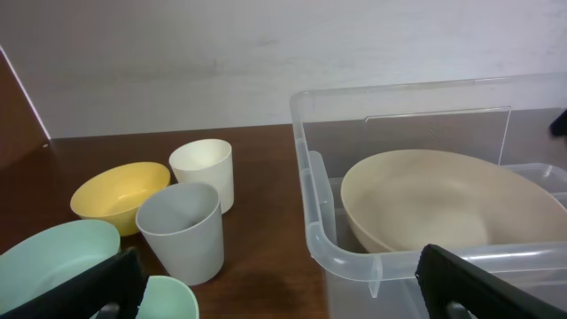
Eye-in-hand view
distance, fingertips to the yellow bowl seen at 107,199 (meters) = 0.390
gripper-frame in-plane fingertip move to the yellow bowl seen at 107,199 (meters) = 0.247 left, 0.152 down
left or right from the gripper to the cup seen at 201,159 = left
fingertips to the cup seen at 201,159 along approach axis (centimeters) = 26.8
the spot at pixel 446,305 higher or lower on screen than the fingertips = lower
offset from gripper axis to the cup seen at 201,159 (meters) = 0.109 left, 0.094 down
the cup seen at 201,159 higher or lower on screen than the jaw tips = higher
